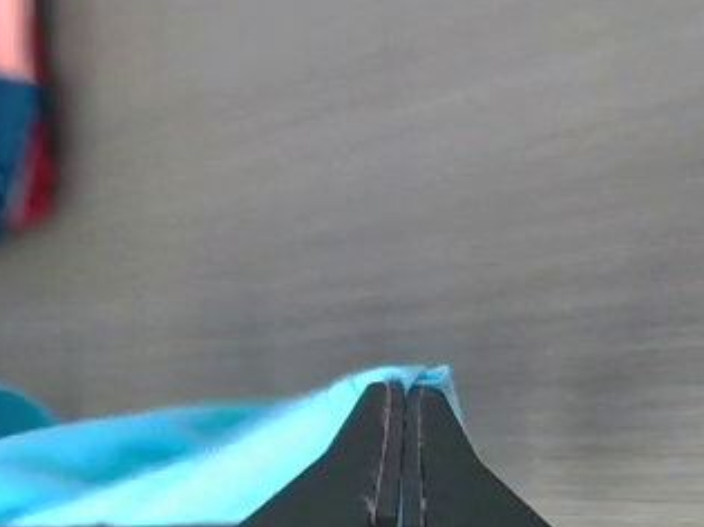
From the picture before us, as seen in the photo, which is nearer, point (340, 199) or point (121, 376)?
point (340, 199)

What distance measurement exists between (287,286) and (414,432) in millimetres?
408

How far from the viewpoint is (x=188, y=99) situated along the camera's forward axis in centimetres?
60.2

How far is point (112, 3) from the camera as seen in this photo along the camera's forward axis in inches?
26.56

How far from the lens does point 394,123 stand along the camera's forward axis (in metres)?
0.484

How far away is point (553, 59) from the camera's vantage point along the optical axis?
42.4cm

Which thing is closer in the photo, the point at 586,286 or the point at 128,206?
the point at 586,286

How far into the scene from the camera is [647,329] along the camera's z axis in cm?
37.7

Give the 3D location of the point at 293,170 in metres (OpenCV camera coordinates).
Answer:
(-0.034, -0.055, 0.530)

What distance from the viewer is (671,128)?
38.1cm

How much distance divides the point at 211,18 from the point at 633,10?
0.302 meters

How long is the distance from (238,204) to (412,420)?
44.7cm

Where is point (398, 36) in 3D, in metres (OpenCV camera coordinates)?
(0.027, -0.125, 0.490)

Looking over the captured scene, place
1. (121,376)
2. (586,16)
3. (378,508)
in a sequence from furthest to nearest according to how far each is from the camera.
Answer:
(121,376) → (586,16) → (378,508)

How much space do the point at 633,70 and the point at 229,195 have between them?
0.271m

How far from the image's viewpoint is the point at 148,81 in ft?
2.080

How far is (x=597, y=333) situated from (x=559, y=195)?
69 millimetres

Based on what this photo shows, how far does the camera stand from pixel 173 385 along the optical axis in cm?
57.9

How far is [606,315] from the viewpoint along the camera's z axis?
0.391m

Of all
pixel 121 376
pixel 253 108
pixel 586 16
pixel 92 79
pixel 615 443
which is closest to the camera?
pixel 615 443

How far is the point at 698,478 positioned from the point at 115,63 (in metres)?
0.502

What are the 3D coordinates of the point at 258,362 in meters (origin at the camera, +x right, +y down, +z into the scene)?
(-0.056, 0.060, 0.531)

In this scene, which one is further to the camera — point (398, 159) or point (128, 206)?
point (128, 206)
